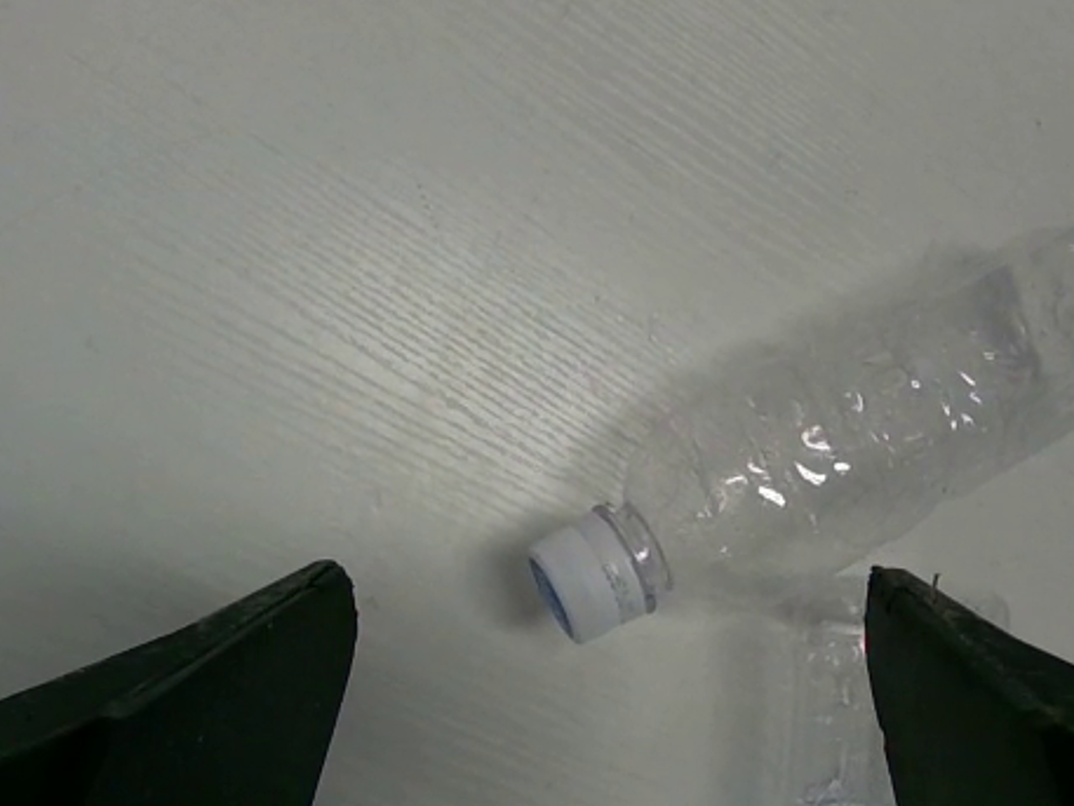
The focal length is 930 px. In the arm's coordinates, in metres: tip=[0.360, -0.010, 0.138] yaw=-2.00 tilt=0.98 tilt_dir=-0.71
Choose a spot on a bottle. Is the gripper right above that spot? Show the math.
Bottle: at (809, 461)
Where the gripper would land: (457, 559)
Error right in the picture ≈ 0.086 m
Error up in the picture ≈ 0.027 m
Picture right, in the arm's axes = (cos(yaw), sin(yaw)) = (cos(-2.00), sin(-2.00)) = (-0.416, -0.909)
Picture up, in the arm's axes = (-sin(yaw), cos(yaw)) = (0.909, -0.416)
Move = error right · picture right + error up · picture up = 0.086 · (-0.416, -0.909) + 0.027 · (0.909, -0.416) = (-0.011, -0.089) m
Target = tip + move = (0.360, -0.010) + (-0.011, -0.089) = (0.349, -0.099) m
Length of the move = √((-0.011)² + (-0.089)²) = 0.090 m
Lined up (within 0.02 m)? 0.090 ≥ 0.02, so no
